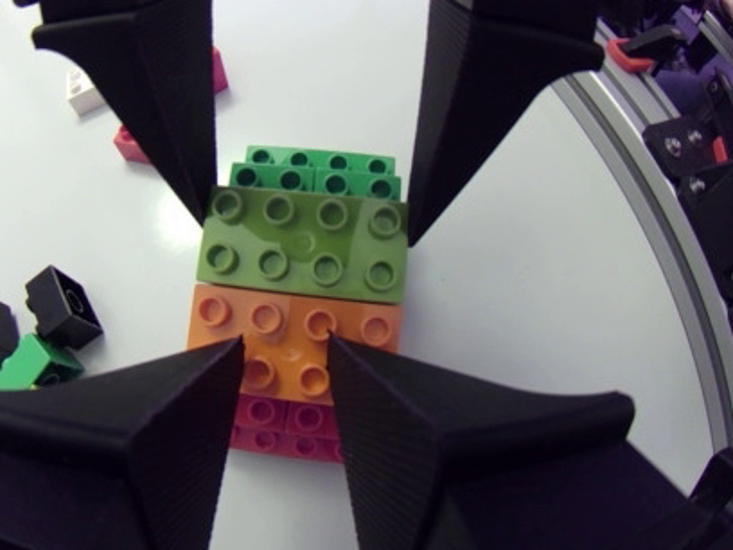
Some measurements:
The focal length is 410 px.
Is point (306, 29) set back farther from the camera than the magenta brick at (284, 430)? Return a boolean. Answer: true
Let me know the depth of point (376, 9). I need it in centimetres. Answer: It's 27.3 cm away.
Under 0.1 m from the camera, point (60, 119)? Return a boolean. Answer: false
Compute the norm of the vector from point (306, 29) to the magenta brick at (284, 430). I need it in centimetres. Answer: My estimate is 26.3 cm.
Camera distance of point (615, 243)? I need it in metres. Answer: It's 0.220 m away.
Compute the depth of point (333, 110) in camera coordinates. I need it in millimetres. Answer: Approximately 230 mm.
